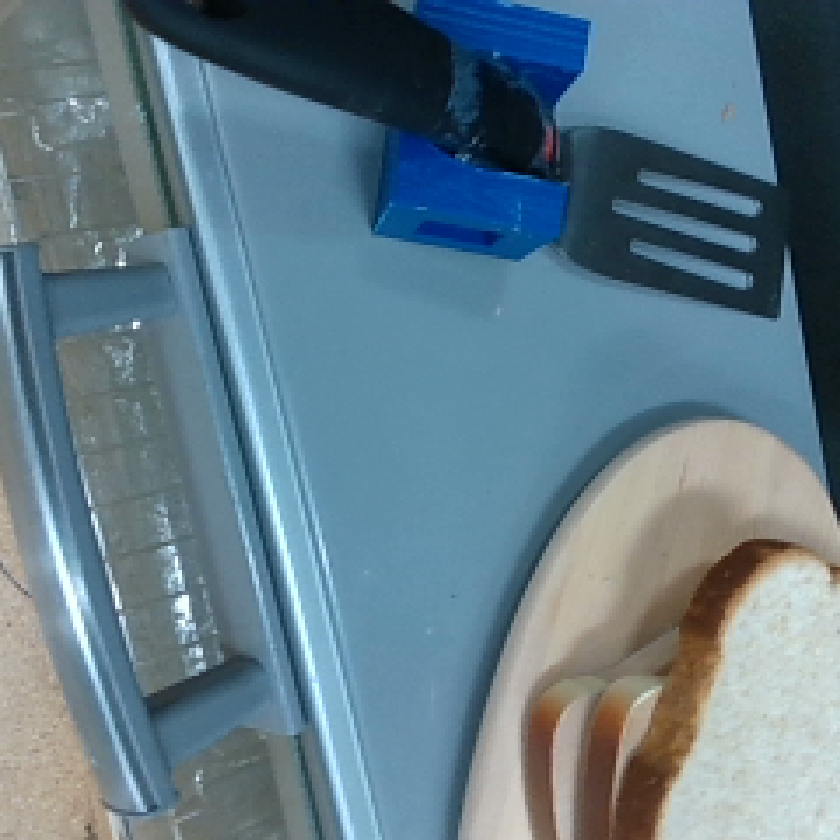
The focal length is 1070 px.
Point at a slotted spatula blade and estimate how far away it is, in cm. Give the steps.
Position in the image: (666, 218)
Edge pixels: (655, 289), (688, 156)
Size in the image = √((688 - 655)² + (289 - 156)²) = 137 px
Actual size ≈ 4.1 cm
Depth = focal length × actual size / size in the image = 1070 × 4.1 / 137 = 32.0 cm
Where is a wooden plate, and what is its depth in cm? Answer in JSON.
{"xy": [701, 488], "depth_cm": 30.2}
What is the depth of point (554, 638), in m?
0.28
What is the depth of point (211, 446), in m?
0.27
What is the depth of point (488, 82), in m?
0.24
